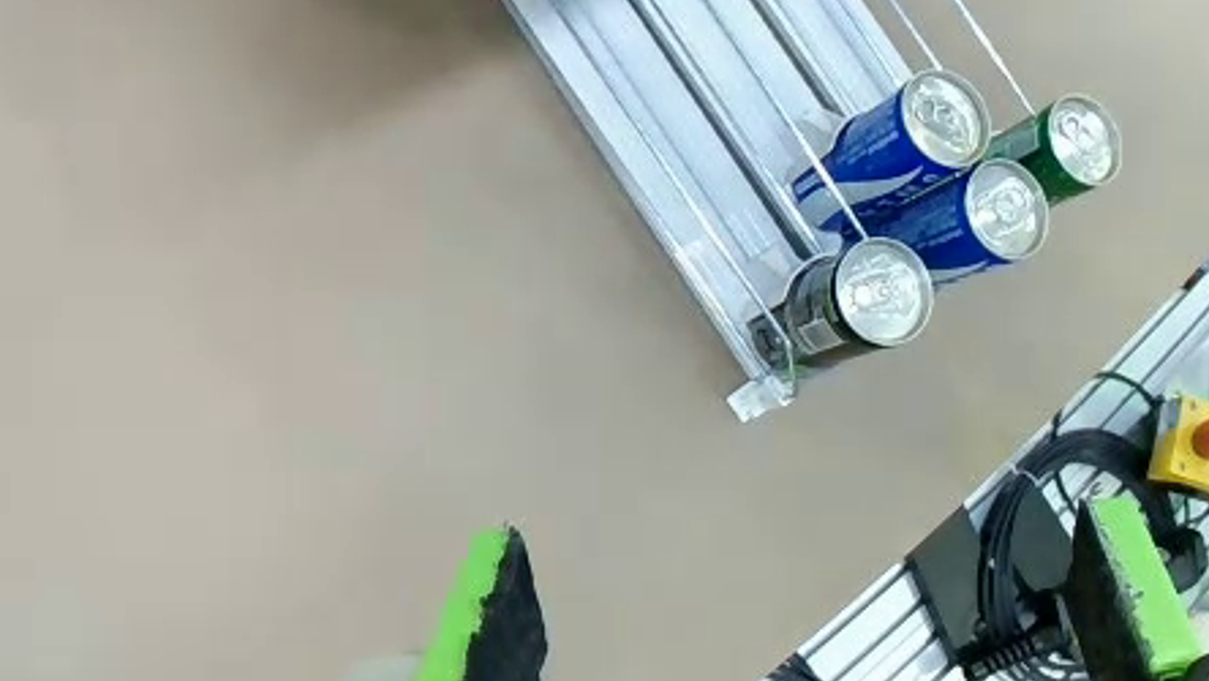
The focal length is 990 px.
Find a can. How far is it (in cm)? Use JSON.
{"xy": [913, 143], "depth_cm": 47.0}
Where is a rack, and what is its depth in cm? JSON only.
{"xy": [690, 14], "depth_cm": 59.4}
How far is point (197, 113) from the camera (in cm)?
48.1
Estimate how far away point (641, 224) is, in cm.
55.9
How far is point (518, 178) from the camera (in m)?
0.540
